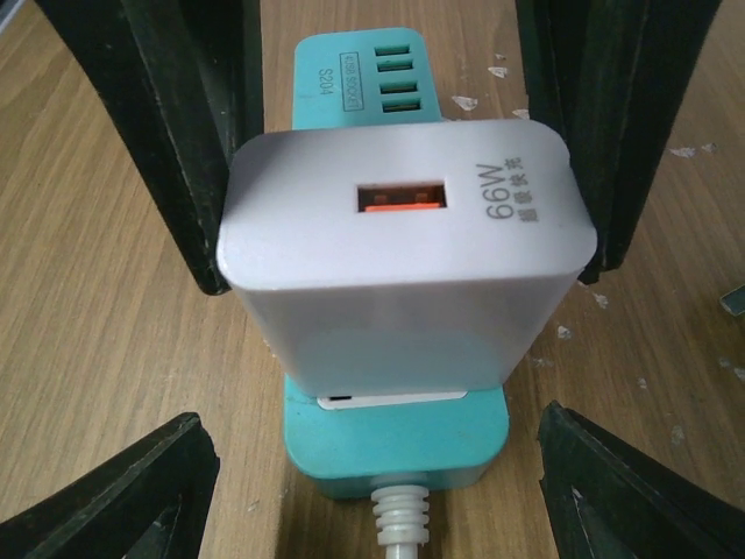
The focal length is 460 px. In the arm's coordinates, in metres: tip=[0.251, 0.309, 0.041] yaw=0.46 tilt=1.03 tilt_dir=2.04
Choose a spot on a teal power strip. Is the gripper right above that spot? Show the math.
Teal power strip: at (357, 78)
Spot straight below the gripper: (376, 437)
Gap right in the image ≈ -0.006 m
Gap up in the image ≈ 0.121 m
Image right, in the arm's axes = (cos(yaw), sin(yaw)) = (cos(0.46), sin(0.46)) = (0.896, 0.444)
Image up, in the arm's axes = (-sin(yaw), cos(yaw)) = (-0.444, 0.896)
Move = gap right × image right + gap up × image up = -0.006 × (0.896, 0.444) + 0.121 × (-0.444, 0.896) = (-0.059, 0.106) m
New position = tip + move = (0.251, 0.309) + (-0.059, 0.106) = (0.192, 0.415) m
Distance to move = √((-0.059)² + 0.106²) = 0.121 m
Lined up (within 0.02 m)? 0.121 ≥ 0.02, so no
